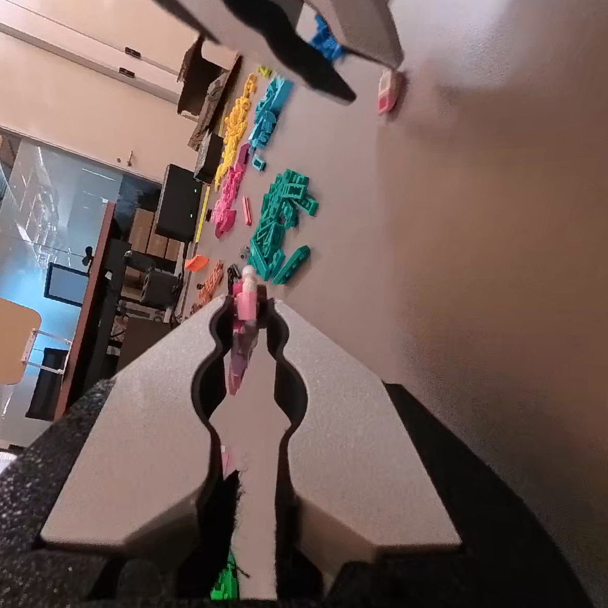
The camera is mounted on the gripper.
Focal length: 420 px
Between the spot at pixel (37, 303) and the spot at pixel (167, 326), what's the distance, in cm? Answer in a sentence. The direct distance between the spot at pixel (37, 303) and the spot at pixel (167, 326) works out to 359.7cm.
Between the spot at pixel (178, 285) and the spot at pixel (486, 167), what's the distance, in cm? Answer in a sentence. The direct distance between the spot at pixel (178, 285) and the spot at pixel (486, 167) works out to 52.6cm.
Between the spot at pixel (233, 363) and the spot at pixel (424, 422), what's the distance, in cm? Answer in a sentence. The direct distance between the spot at pixel (233, 363) and the spot at pixel (424, 422) works out to 7.5cm.
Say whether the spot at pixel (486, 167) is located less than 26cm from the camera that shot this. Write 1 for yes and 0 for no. 1
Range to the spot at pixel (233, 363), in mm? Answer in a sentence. The spot at pixel (233, 363) appears at a camera distance of 144mm.
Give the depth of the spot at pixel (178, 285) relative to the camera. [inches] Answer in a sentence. Seen from the camera, the spot at pixel (178, 285) lies at a depth of 23.9in.
